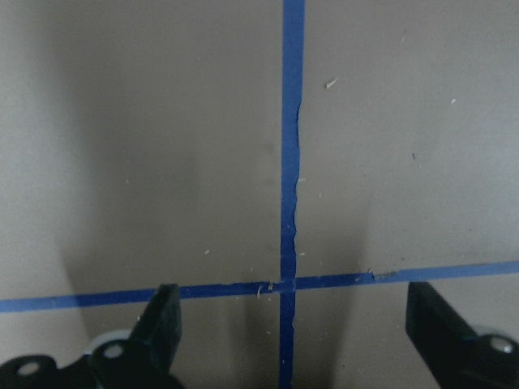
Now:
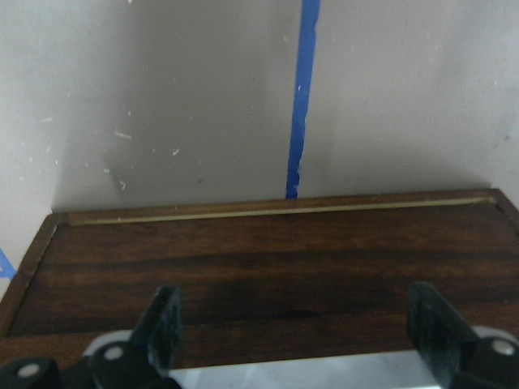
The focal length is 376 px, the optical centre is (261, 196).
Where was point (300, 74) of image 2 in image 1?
[284, 353]
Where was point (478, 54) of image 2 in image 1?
hidden
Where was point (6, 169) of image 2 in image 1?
out of view
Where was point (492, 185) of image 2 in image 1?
out of view
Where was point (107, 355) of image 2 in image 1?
on the gripper
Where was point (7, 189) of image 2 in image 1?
out of view
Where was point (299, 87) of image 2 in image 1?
[285, 361]
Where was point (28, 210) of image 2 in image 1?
out of view
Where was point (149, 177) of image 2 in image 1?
out of view
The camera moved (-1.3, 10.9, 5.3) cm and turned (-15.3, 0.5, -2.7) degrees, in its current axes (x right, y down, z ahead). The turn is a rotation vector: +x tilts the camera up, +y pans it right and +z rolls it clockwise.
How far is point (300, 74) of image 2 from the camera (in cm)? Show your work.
In image 1: (284, 353)
Lens distortion: small
With the camera's turn undone = (284, 353) rotated by (15.3, -0.5, 2.7) degrees = (275, 245)
Disparity in y = 245 - 74 = 171 px
Pixels from centre = 245 - 196 = 49 px
Depth = (focal length * move down - pixels from centre * move ahead) / disparity = (376 * 10.9 - 49 * 5.3) / 171 = (4098.4 - 259.7) / 171 = 3838.7 / 171 = 22.4 cm
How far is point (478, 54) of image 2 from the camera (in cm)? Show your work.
In image 1: hidden, so can't triangulate
Depth by eye: about 22.5 cm
